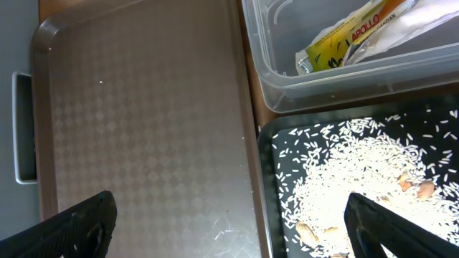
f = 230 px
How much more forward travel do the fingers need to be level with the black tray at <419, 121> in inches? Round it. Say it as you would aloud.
five inches

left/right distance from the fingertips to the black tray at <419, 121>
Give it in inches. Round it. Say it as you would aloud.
right seven inches

